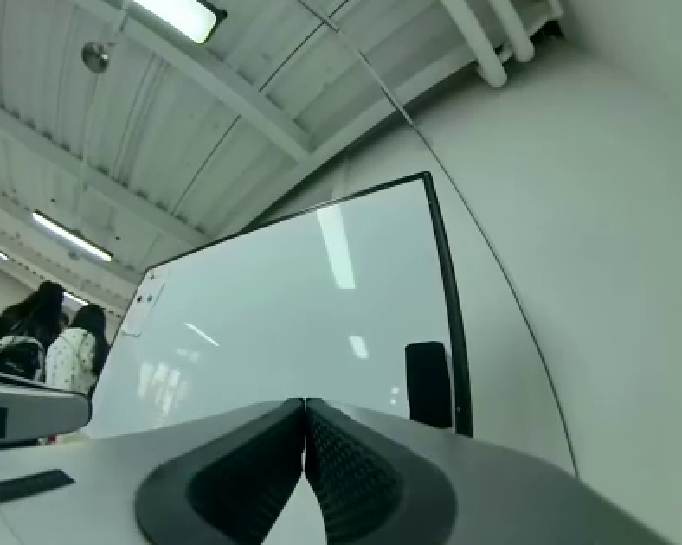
Question: Distance of the surface at [87, 109] relative to the surface at [75, 255]?
A) 4.58 meters B) 2.44 meters
Answer: B)

Question: How far is the surface at [160, 230] from me, looking through this camera?
A) 19.74 meters B) 2.31 meters C) 9.65 meters D) 4.72 meters
Answer: B)

Question: Need depth of the surface at [258, 237] from the camera.
A) 0.73 meters B) 0.34 meters
Answer: A)

Question: Quick one: the surface at [137, 417] nearer the lens than the surface at [75, 255]?
A) No B) Yes
Answer: B)

Question: Would you say the surface at [87, 109] is behind the surface at [250, 341], depth-wise, from the camera's view?
A) No B) Yes
Answer: B)

